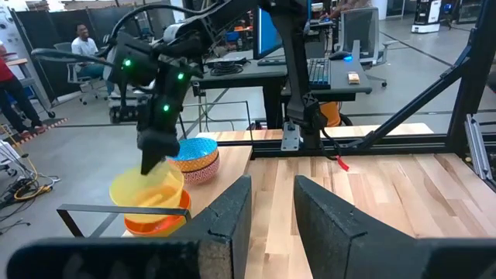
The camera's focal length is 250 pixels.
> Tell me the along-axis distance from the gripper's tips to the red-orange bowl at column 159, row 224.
About 24.5 cm.
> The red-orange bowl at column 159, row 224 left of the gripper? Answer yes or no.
Yes.
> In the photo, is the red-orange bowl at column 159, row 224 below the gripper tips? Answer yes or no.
Yes.
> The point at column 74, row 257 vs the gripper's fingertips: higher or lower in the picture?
Lower.
